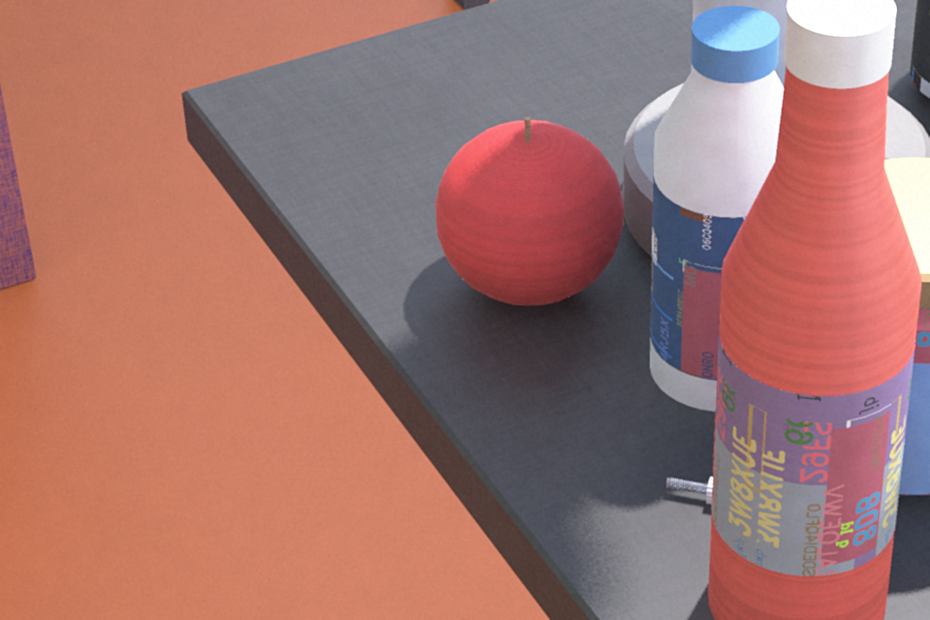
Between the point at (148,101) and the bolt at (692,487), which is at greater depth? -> The point at (148,101)
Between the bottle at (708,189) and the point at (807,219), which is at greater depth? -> The bottle at (708,189)
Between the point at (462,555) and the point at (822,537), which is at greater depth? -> The point at (462,555)
